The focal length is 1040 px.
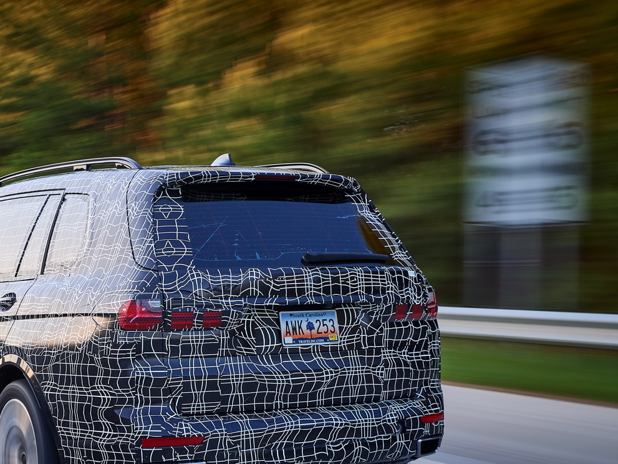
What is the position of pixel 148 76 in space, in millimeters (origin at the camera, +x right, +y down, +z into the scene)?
(-4163, -4017, 26825)

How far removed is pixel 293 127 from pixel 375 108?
1870 mm

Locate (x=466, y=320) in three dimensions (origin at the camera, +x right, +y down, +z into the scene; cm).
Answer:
(161, 91, 1079)

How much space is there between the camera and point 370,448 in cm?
459

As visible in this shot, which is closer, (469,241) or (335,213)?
(335,213)

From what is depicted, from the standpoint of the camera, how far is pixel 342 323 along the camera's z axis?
15.3 feet

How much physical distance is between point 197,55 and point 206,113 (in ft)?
6.08

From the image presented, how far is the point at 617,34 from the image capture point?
14.0 meters

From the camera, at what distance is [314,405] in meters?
4.49

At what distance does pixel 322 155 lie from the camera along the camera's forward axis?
18.2 metres

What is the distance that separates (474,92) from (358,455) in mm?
10408

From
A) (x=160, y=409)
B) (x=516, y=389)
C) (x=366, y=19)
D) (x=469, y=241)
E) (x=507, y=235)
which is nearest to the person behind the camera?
(x=160, y=409)

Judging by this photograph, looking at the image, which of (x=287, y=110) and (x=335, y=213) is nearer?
(x=335, y=213)

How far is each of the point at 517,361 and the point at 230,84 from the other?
10.4 m

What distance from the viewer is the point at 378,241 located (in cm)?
514

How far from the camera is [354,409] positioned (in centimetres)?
462

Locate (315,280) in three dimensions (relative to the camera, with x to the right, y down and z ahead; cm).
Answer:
(3, 21, 459)

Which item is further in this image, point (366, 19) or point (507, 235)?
point (366, 19)

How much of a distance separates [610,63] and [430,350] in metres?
9.98

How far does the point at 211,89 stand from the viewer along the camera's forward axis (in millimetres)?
21199

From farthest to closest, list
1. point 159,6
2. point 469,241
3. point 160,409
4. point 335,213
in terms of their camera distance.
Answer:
point 159,6
point 469,241
point 335,213
point 160,409

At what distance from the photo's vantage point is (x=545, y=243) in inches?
534

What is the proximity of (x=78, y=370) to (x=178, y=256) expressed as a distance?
2.12 feet
